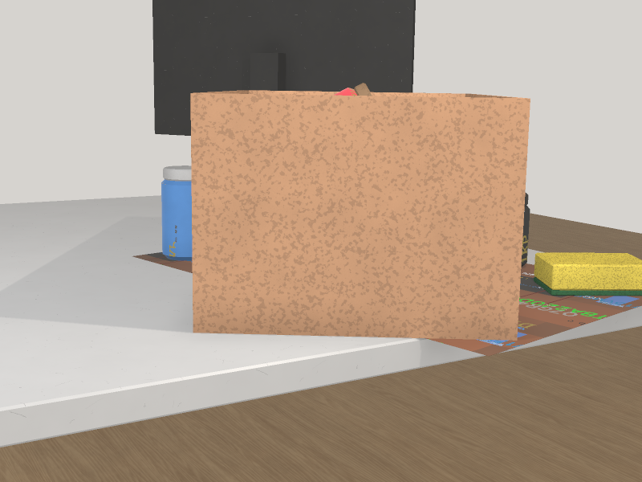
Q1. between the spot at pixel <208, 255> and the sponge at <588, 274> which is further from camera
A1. sponge at <588, 274>

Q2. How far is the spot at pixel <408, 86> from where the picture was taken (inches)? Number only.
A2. 55.4

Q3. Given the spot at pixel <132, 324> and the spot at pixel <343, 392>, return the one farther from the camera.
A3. spot at pixel <343, 392>

